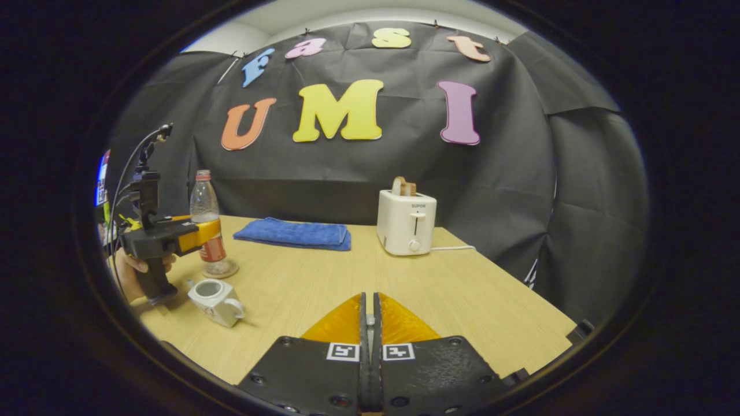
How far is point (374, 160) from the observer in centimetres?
61.9

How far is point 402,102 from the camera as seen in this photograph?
1.826ft

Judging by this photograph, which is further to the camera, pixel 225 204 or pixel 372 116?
pixel 225 204

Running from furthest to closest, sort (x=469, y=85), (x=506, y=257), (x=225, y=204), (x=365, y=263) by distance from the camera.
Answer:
(x=225, y=204) > (x=506, y=257) > (x=469, y=85) > (x=365, y=263)

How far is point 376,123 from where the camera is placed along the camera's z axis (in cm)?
58.7

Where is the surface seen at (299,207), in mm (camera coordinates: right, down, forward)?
(-275, -25, 689)

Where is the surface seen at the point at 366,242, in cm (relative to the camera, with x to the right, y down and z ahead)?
(-1.2, 10.1, 55.3)

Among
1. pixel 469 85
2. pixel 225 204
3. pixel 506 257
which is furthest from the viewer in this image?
pixel 225 204

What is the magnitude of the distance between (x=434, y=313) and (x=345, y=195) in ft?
1.728

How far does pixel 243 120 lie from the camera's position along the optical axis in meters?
0.626

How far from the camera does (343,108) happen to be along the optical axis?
58.6cm

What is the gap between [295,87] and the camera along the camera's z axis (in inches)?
23.11

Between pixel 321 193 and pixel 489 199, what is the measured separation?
2.066 feet

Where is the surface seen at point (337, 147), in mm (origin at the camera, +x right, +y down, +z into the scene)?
(-116, -266, 625)

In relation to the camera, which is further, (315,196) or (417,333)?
(315,196)

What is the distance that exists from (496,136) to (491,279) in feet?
1.866

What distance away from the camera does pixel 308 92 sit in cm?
58.1

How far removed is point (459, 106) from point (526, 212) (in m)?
0.532

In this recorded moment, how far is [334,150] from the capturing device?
0.628 metres

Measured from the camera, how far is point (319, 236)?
513 mm

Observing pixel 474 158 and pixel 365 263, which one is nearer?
pixel 365 263

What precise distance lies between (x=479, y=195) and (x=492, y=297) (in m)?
0.463

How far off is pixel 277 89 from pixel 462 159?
34.53 inches
